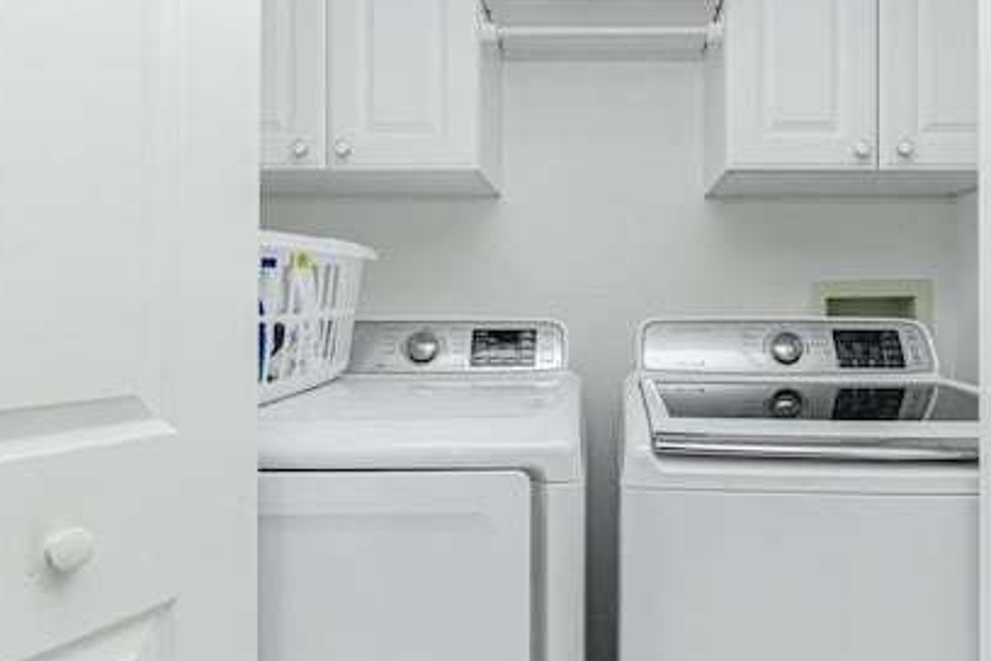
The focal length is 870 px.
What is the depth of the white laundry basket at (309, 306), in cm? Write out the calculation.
Endpoints: (270, 230), (270, 403)
Real size ~ 30.3 cm
Apparent size = 403 - 230 = 173 px
Distance = focal length * real size / apparent size = 870 * 30.3 / 173 = 152.4 cm
